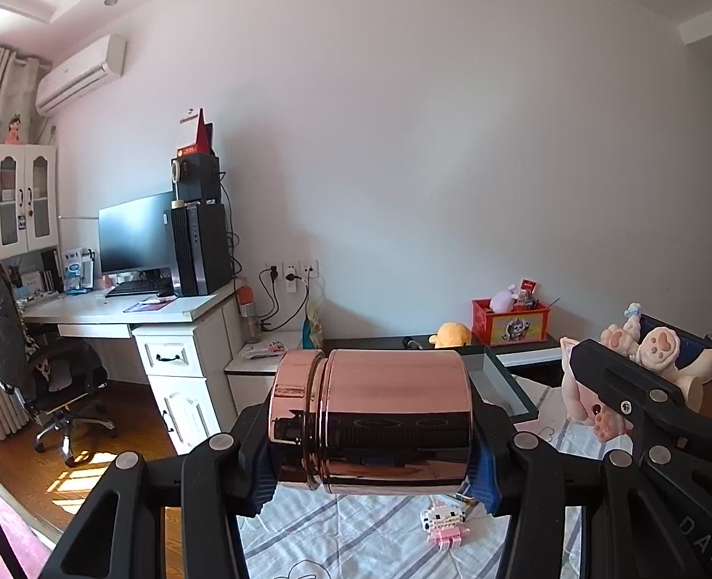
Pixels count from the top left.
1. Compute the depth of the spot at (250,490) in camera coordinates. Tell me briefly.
That's 0.2 feet.
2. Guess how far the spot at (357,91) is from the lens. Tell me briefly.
Depth: 4.5 feet.
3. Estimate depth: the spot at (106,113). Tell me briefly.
Approximately 4.7 feet.
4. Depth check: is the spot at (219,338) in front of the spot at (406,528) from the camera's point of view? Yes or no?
No.
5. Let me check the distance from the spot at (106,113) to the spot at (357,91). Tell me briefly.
They're about 5.1 feet apart.
